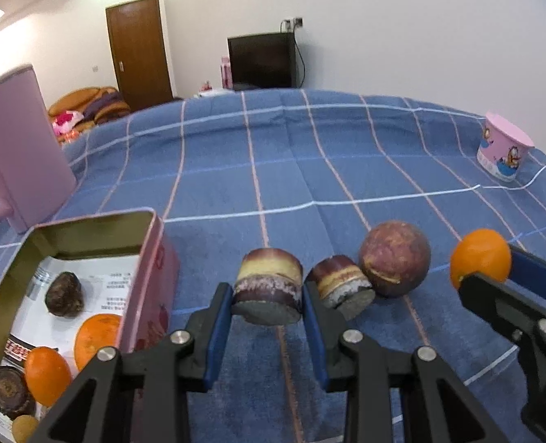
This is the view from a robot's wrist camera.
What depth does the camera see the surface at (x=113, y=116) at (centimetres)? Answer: 240.5 centimetres.
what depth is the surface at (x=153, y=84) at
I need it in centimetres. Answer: 336.7 centimetres.
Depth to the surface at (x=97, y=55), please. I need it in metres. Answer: 2.445 metres.
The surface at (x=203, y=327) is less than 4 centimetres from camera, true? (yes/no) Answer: No.
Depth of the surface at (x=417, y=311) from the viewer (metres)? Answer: 0.141 metres.
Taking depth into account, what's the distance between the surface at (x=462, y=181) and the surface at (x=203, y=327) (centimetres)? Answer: 34.3 centimetres.
